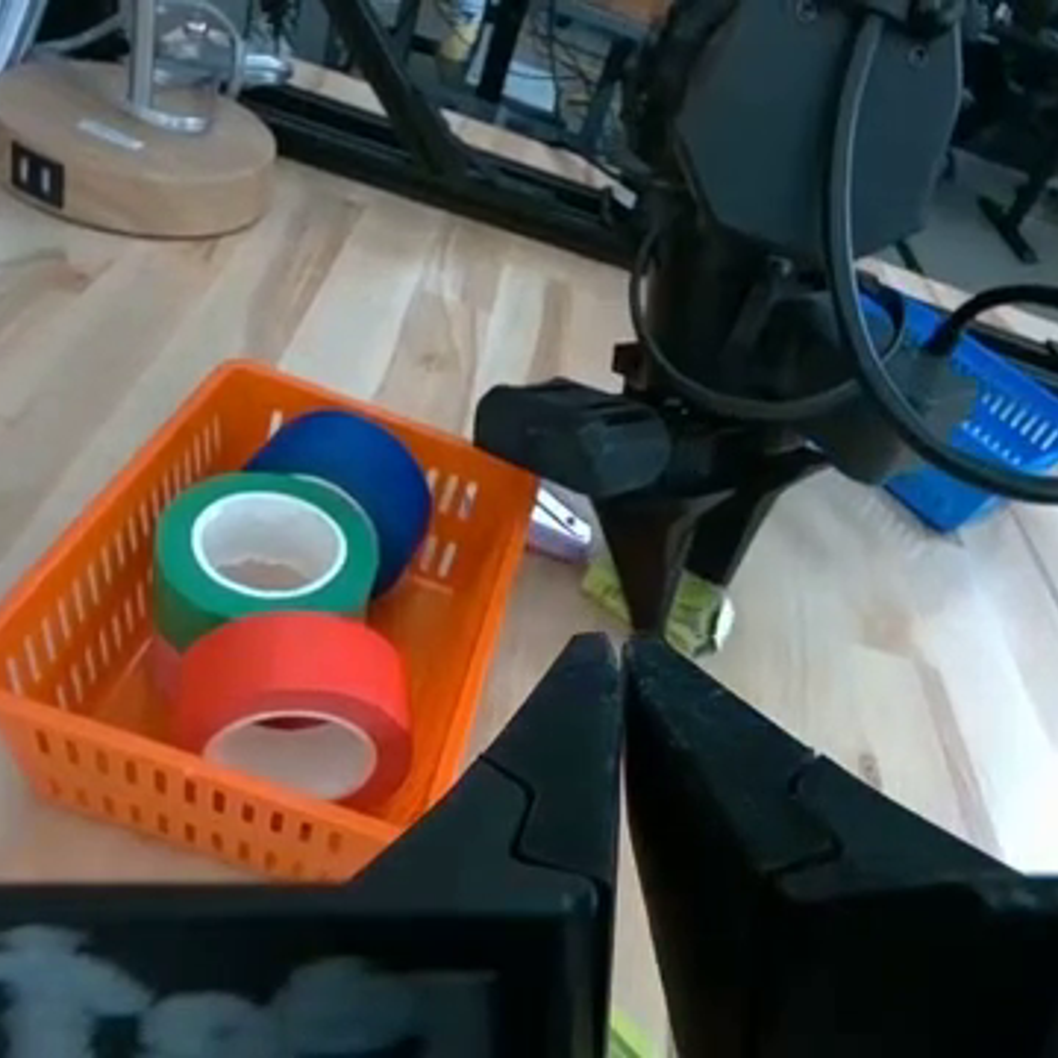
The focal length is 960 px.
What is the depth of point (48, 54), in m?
0.514
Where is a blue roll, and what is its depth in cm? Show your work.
Position in the image: (348, 474)
Opposite edges: (288, 419), (418, 547)
Size in the image = √((418 - 288)² + (547 - 419)²) = 182 px
Actual size ≈ 5.7 cm
Depth = focal length × actual size / size in the image = 960 × 5.7 / 182 = 30.1 cm
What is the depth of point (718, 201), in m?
0.223
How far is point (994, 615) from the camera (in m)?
0.450
